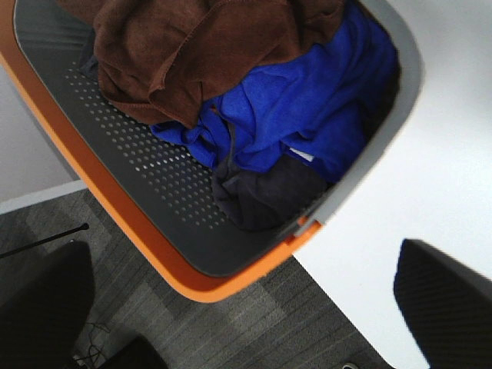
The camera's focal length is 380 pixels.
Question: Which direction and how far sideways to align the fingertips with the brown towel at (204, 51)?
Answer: Around 0.035 m to the left.

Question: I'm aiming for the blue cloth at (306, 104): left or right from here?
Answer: Right, that's it.

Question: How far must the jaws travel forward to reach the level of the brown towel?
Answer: That'd be 0.287 m.

